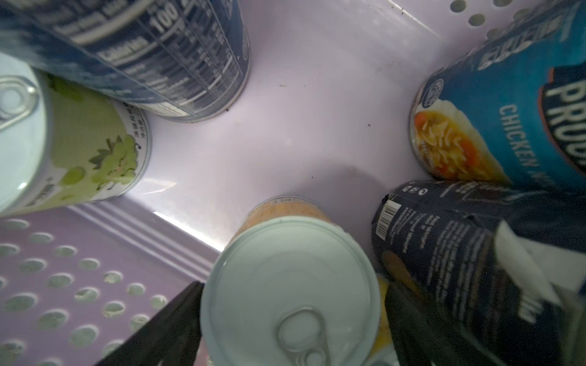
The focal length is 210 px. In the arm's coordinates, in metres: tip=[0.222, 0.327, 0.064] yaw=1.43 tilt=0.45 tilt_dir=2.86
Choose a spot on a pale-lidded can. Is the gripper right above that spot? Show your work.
Pale-lidded can: pixel (290, 285)
Where the gripper would land: (295, 295)
Error right in the picture ~ -0.003 m
Error up in the picture ~ 0.013 m
Picture right, in the arm's axes = (cos(yaw), sin(yaw)) = (cos(1.43), sin(1.43)) = (0.140, 0.990)
Picture up, in the arm's axes = (-sin(yaw), cos(yaw)) = (-0.990, 0.140)
Move = error right * picture right + error up * picture up = -0.003 * (0.140, 0.990) + 0.013 * (-0.990, 0.140) = (-0.013, -0.001) m
Goal = tip + move = (0.222, 0.327) + (-0.013, -0.001) = (0.209, 0.326) m
Distance to move = sqrt((-0.013)**2 + (-0.001)**2) = 0.013 m
Lined up (within 0.02 m)? 0.013 < 0.02, so yes
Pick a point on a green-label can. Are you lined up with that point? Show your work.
Green-label can: pixel (88, 158)
Where the gripper would land: (295, 295)
Error right in the picture ~ -0.092 m
Error up in the picture ~ 0.059 m
Picture right, in the arm's axes = (cos(yaw), sin(yaw)) = (cos(1.43), sin(1.43)) = (0.140, 0.990)
Picture up, in the arm's axes = (-sin(yaw), cos(yaw)) = (-0.990, 0.140)
Move = error right * picture right + error up * picture up = -0.092 * (0.140, 0.990) + 0.059 * (-0.990, 0.140) = (-0.071, -0.083) m
Goal = tip + move = (0.222, 0.327) + (-0.071, -0.083) = (0.151, 0.244) m
Distance to move = sqrt((-0.071)**2 + (-0.083)**2) = 0.109 m
Lined up (within 0.02 m)? 0.109 >= 0.02, so no
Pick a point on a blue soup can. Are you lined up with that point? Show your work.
Blue soup can: pixel (491, 126)
Where the gripper would land: (295, 295)
Error right in the picture ~ 0.080 m
Error up in the picture ~ 0.072 m
Picture right, in the arm's axes = (cos(yaw), sin(yaw)) = (cos(1.43), sin(1.43)) = (0.140, 0.990)
Picture up, in the arm's axes = (-sin(yaw), cos(yaw)) = (-0.990, 0.140)
Move = error right * picture right + error up * picture up = 0.080 * (0.140, 0.990) + 0.072 * (-0.990, 0.140) = (-0.060, 0.089) m
Goal = tip + move = (0.222, 0.327) + (-0.060, 0.089) = (0.162, 0.416) m
Distance to move = sqrt((-0.060)**2 + 0.089**2) = 0.107 m
Lined up (within 0.02 m)? 0.107 >= 0.02, so no
